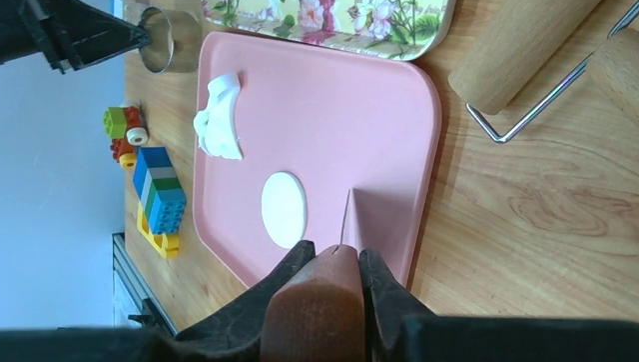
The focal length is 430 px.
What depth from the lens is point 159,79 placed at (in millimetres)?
590

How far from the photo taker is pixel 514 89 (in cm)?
18.4

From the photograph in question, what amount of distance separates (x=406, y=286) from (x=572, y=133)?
13.3 cm

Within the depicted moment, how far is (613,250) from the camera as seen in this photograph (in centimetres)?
16.8

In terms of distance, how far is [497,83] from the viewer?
18.1 cm

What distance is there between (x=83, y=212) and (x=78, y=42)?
46.2cm

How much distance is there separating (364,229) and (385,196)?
3.0 centimetres

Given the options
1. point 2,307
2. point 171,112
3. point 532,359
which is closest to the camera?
point 532,359

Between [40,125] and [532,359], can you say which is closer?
[532,359]

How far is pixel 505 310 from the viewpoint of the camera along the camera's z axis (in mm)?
210

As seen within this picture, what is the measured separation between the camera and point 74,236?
0.82m

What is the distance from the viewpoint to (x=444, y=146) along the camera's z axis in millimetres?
235

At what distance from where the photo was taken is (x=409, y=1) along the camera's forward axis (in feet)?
0.80

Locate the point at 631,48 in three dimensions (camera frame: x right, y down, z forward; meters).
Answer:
(0.109, -0.046, 0.142)

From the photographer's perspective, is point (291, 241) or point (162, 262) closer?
point (291, 241)

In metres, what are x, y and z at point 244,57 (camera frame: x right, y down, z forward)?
(-0.067, -0.111, 0.400)

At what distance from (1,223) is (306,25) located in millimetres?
694
